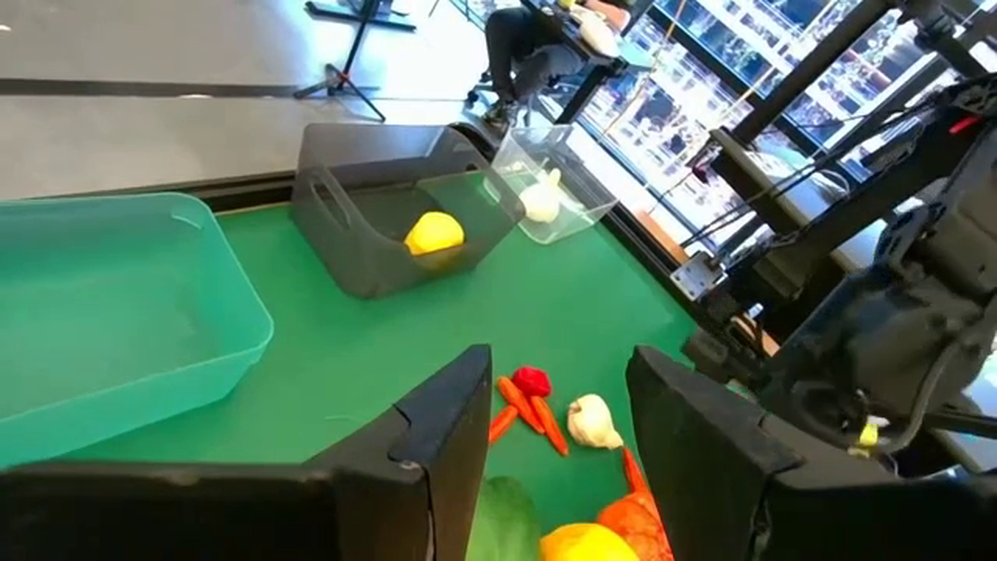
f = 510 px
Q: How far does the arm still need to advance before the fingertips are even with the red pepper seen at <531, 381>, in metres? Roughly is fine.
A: 0.30 metres
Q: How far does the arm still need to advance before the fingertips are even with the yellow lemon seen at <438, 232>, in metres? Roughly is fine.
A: 0.36 metres
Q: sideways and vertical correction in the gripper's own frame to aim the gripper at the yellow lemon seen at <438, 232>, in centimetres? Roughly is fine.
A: 7 centimetres to the left, 6 centimetres down
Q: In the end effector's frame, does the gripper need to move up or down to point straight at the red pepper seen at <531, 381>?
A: down
